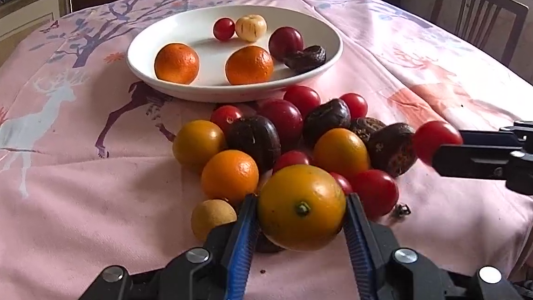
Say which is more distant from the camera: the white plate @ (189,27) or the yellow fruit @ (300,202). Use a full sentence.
Between the white plate @ (189,27) and the yellow fruit @ (300,202), the greater distance from the camera belongs to the white plate.

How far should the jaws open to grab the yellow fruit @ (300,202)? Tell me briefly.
The width of the yellow fruit @ (300,202) is 3.3 cm.

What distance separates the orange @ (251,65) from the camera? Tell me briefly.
The orange @ (251,65) lies at roughly 25.3 cm from the camera.

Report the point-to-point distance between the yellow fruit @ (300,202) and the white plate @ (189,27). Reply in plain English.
Straight-line distance, the yellow fruit @ (300,202) to the white plate @ (189,27): 36.2 cm.

